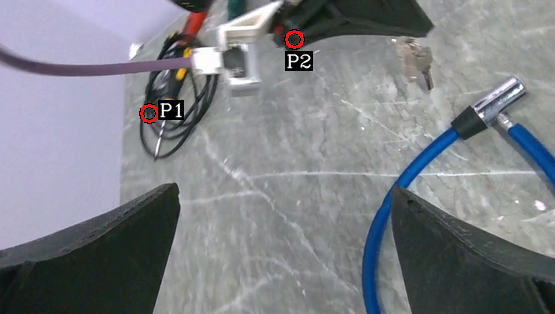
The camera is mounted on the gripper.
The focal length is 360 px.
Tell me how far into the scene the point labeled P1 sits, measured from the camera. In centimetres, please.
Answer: approx. 61.9 centimeters
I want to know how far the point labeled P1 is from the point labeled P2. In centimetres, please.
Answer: approx. 41.4 centimeters
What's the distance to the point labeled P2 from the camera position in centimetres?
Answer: approx. 27.5 centimeters
